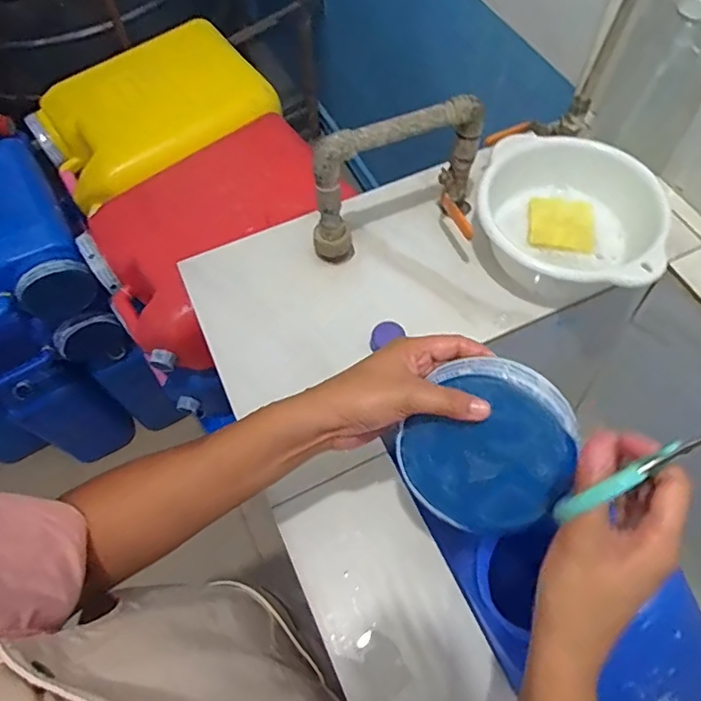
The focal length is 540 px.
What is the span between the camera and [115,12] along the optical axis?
1.474 meters

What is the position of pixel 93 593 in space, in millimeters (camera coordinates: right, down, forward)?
(-186, 176, 391)

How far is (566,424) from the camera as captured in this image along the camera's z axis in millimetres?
345

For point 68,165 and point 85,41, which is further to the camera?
point 85,41

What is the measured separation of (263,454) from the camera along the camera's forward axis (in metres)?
0.372

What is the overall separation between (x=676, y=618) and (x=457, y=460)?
0.753 feet

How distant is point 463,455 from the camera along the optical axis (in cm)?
37.8

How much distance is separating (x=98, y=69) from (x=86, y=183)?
10.70 inches

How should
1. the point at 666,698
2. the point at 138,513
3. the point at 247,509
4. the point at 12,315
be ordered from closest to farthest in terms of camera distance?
the point at 138,513, the point at 666,698, the point at 12,315, the point at 247,509

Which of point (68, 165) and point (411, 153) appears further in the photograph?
point (411, 153)

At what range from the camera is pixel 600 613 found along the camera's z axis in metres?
0.280

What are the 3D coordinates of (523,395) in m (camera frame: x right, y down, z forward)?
(0.112, 0.029, 0.349)

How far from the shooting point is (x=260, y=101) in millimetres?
1009

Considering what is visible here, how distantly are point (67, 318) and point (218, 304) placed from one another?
1.781 feet

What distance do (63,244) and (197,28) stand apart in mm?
508

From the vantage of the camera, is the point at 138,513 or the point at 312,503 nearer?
the point at 138,513

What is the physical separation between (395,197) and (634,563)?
55.3 centimetres

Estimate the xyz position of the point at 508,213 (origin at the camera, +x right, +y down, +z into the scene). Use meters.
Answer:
(0.196, -0.171, 0.672)

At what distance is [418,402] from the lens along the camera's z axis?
1.171 feet

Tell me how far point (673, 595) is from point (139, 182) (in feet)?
3.118

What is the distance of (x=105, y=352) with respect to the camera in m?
1.172

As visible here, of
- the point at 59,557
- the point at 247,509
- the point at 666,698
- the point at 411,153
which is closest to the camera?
the point at 59,557

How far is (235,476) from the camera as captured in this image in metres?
0.374
